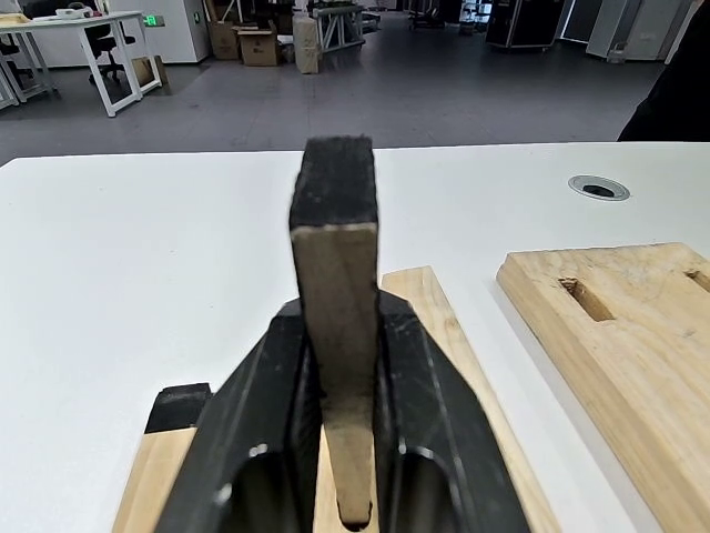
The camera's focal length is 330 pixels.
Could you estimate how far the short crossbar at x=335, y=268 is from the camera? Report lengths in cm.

5.7

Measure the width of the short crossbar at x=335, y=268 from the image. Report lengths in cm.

1.3

